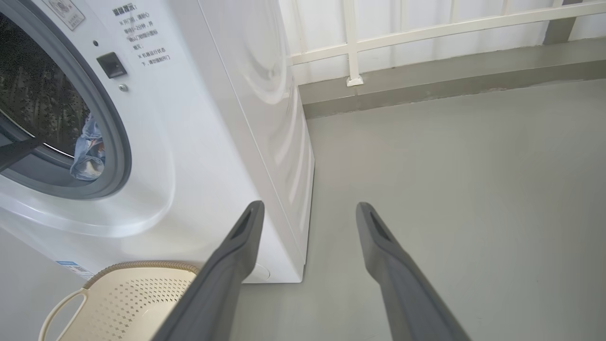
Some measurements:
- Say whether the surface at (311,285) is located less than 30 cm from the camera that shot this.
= no
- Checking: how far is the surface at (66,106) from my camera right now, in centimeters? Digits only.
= 48.6
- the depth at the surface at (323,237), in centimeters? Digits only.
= 52.7
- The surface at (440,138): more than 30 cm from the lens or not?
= yes
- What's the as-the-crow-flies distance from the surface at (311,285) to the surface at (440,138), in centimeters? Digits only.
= 58.3
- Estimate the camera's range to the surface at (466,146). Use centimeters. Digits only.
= 65.1
